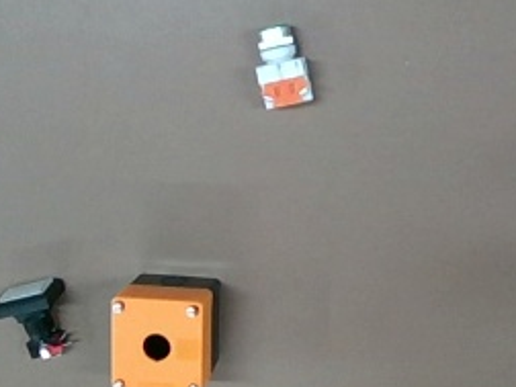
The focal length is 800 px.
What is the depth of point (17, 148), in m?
0.658
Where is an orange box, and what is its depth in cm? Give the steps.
Pixel: (162, 316)
Opposite edges: (110, 333), (215, 336)
Apparent span = √((215 - 110)² + (336 - 333)²) = 105 px
True span ≈ 8.0 cm
Depth = focal length × true span / apparent span = 800 × 8.0 / 105 = 61.0 cm
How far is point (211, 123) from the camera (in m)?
0.650
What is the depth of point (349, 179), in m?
0.653
